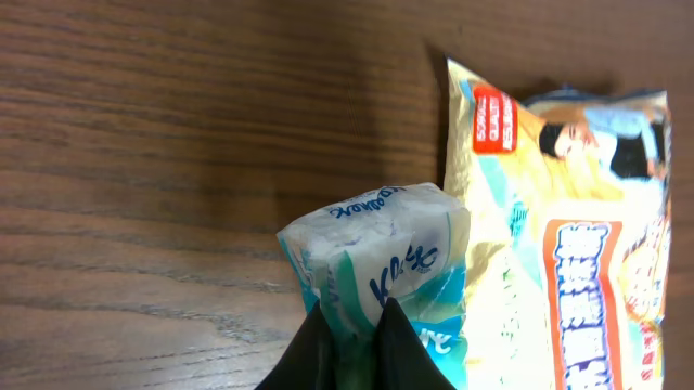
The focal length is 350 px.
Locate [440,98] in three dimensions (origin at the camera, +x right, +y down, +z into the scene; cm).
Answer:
(4.5, -4.8, 17.3)

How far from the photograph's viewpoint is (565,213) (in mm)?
145

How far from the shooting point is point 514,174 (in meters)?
0.14

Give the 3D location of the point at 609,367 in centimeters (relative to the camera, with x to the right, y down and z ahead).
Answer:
(11.6, 7.7, 15.6)

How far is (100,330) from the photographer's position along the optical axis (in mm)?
130

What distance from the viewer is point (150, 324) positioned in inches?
5.31

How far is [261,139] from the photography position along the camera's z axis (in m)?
0.15

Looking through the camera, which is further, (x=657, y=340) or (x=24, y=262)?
(x=657, y=340)

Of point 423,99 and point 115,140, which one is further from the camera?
point 423,99

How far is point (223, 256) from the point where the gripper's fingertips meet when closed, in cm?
7.0

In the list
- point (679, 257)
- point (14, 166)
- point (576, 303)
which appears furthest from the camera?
point (679, 257)

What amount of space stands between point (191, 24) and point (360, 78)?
7.3 cm

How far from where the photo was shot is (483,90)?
0.14 m

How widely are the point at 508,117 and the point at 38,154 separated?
6.85 inches

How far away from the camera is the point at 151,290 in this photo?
13.5cm

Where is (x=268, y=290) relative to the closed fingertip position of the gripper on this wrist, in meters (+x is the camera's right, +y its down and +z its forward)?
(-0.033, 0.007, 0.053)

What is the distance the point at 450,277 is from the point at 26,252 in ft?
0.47

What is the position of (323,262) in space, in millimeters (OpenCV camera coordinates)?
(-6, 14, 75)

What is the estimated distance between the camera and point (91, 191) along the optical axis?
12.9 cm

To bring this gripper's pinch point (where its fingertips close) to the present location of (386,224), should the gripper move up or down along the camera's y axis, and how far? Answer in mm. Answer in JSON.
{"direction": "up", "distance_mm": 27}

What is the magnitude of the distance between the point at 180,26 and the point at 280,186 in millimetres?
74

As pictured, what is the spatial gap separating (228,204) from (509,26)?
0.17m

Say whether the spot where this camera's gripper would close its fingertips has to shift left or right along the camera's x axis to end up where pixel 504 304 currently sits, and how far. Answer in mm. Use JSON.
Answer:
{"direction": "right", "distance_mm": 63}

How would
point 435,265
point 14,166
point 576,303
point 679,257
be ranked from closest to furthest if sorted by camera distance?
point 435,265 < point 14,166 < point 576,303 < point 679,257

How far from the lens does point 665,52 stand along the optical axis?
8.67 inches

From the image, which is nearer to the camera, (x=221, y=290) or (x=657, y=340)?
(x=221, y=290)
